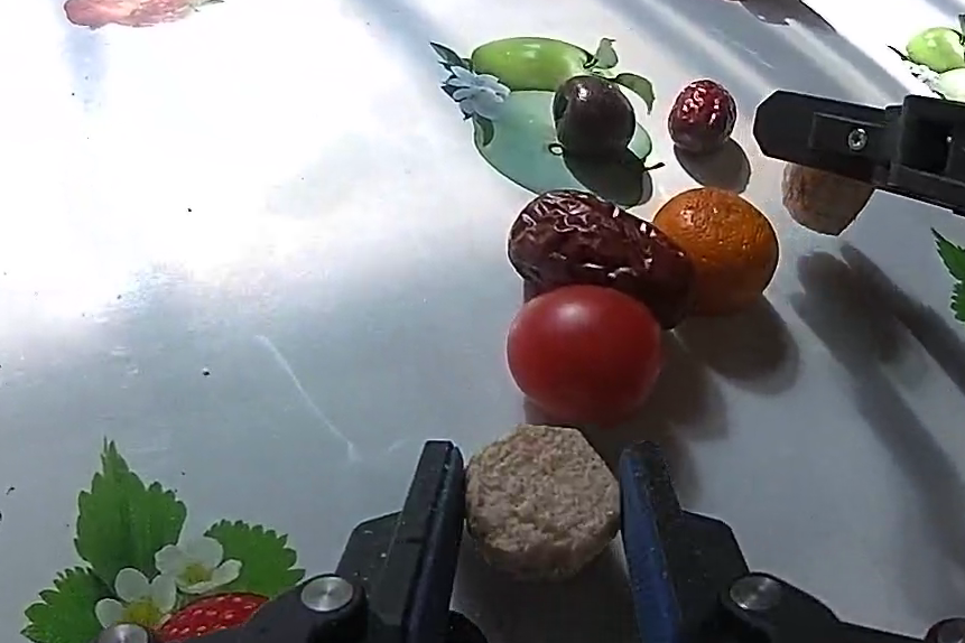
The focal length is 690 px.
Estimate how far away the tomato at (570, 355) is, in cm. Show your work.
Actual span ≈ 3.2 cm
Edge pixels: (507, 355), (661, 355)
Span in the image = 661 - 507 = 154 px
Distance = focal length * actual span / span in the image = 690 * 3.2 / 154 = 14.3 cm
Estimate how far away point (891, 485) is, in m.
0.156
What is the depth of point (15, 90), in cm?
17.2
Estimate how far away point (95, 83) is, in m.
0.182
